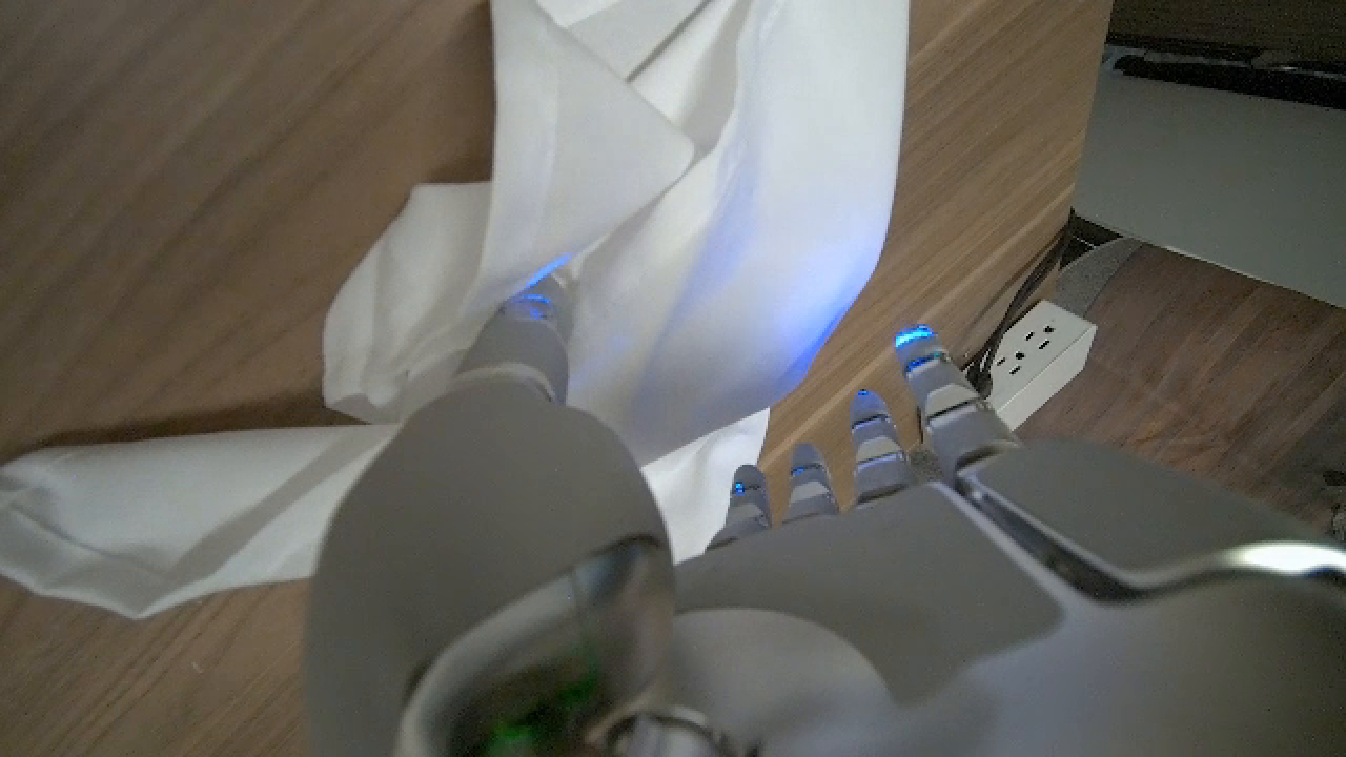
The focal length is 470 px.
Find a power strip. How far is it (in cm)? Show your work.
Position in the image: (1033, 345)
Edges: (1007, 331), (1062, 386)
Apparent size = sqrt((1062 - 1007)^2 + (386 - 331)^2) = 78 px
Physical size ≈ 6.9 cm
Depth = focal length * physical size / apparent size = 470 * 6.9 / 78 = 41.6 cm
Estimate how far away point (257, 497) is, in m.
0.145
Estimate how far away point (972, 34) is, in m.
0.216
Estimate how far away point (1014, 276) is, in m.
0.363
